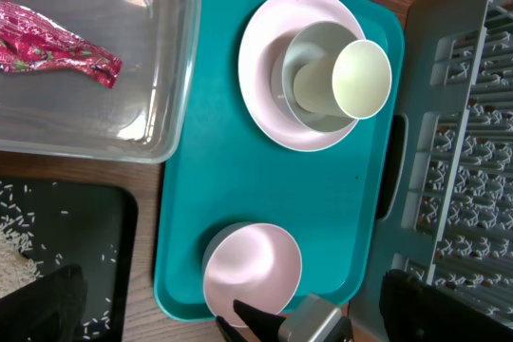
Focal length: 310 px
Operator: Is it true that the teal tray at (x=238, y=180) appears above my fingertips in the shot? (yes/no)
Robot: yes
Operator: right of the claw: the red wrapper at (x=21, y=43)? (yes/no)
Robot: no
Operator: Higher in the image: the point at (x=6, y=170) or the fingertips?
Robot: the point at (x=6, y=170)
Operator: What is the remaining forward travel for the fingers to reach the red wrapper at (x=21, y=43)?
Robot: 19.5 cm
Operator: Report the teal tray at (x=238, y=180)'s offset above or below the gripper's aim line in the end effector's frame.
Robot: down: 9.9 cm
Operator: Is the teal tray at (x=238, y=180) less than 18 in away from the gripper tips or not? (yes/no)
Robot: yes
